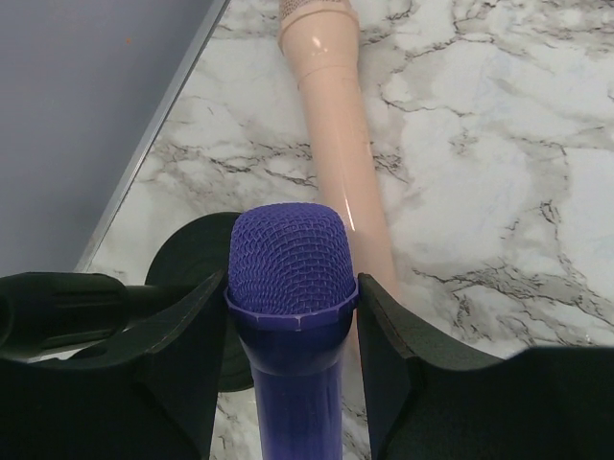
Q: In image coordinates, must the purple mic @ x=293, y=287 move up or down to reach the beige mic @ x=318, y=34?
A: Up
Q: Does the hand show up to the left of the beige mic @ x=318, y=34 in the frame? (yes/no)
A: Yes
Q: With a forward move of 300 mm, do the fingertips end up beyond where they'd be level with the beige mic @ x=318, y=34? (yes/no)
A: Yes
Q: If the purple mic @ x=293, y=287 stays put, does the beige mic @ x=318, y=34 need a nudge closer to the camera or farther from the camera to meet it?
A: Closer
